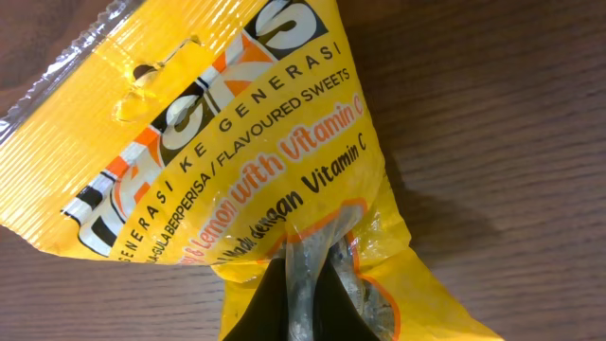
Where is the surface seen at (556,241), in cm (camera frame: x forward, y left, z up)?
(10.6, -8.9, -2.5)

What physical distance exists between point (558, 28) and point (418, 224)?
72 millimetres

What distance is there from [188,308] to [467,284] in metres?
0.129

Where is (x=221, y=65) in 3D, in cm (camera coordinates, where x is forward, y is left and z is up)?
(9.0, 2.3, 3.0)

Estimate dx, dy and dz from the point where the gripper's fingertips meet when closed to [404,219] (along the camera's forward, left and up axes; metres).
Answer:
(0.020, -0.039, 0.016)

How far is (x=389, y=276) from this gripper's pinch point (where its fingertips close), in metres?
0.031

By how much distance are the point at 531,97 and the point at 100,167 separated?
139 mm

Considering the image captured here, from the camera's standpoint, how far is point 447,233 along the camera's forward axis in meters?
0.113

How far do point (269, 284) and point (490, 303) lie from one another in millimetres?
96

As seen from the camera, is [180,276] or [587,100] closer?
[587,100]

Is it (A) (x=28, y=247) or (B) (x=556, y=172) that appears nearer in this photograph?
(B) (x=556, y=172)

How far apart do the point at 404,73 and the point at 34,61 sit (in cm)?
14.5

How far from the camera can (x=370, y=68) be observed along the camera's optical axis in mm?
100

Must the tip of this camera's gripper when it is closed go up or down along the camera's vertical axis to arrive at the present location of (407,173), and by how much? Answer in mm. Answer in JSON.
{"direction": "up", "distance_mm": 33}

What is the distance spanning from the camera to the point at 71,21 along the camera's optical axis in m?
0.115

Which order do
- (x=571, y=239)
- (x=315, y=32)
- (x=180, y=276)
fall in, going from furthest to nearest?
1. (x=180, y=276)
2. (x=571, y=239)
3. (x=315, y=32)

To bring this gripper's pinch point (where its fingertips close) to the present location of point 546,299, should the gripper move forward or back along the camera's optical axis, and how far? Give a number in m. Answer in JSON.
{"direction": "forward", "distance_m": 0.019}

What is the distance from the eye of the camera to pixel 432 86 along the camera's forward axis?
98 mm

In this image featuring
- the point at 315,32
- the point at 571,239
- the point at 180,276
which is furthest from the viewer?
the point at 180,276

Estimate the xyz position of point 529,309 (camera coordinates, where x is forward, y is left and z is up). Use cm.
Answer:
(11.7, -8.8, -5.4)

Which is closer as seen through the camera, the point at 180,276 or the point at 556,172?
the point at 556,172

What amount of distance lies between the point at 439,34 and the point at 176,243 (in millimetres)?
103

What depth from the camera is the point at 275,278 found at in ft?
0.258

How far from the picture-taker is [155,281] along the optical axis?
0.154m

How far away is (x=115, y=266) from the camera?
0.156 metres

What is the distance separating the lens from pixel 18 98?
0.132 metres

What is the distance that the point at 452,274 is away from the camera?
0.389ft
